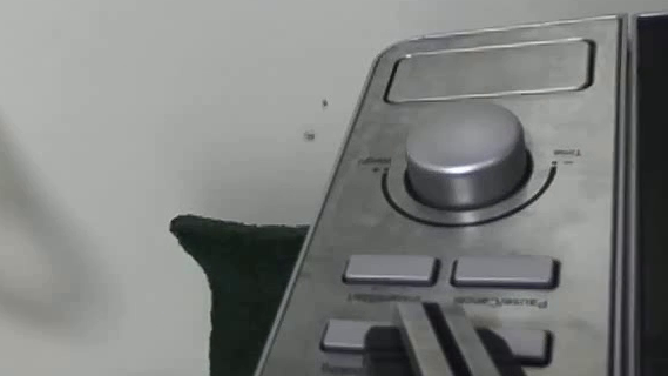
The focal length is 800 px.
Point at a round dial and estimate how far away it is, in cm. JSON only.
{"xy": [465, 148], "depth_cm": 20.6}
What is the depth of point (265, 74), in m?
0.323
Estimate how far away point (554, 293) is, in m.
0.180
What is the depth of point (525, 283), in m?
0.184
